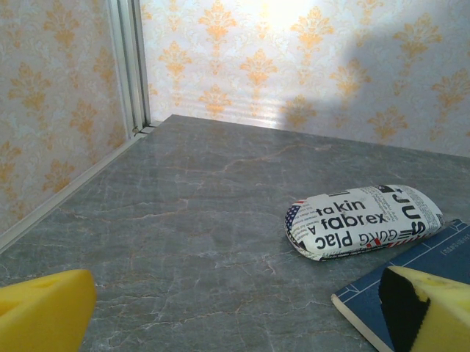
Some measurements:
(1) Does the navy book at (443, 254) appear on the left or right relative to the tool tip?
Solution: right
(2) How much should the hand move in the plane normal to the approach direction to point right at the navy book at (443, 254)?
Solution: right 18.8 cm, down 10.4 cm
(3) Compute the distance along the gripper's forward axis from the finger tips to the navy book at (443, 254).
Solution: 13.5 cm
